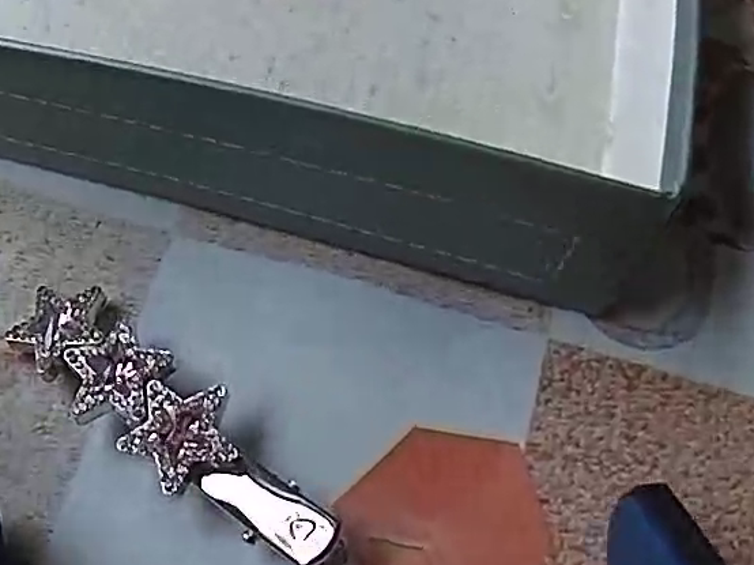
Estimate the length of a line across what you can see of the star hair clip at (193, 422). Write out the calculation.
True size ≈ 1.5 cm
Edge pixels: (155, 468), (223, 388)
Apparent size = √((223 − 155)² + (468 − 388)²) = 105 px
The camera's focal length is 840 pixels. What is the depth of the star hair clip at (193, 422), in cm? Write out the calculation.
Distance = focal length × true size ÷ apparent size = 840 × 1.5 ÷ 105 = 12.0 cm
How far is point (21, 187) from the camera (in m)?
0.14
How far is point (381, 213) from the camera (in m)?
0.12
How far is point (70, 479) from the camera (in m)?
0.12
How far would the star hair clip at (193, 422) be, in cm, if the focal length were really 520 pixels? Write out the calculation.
Distance = focal length × true size ÷ apparent size = 520 × 1.5 ÷ 105 = 7.4 cm
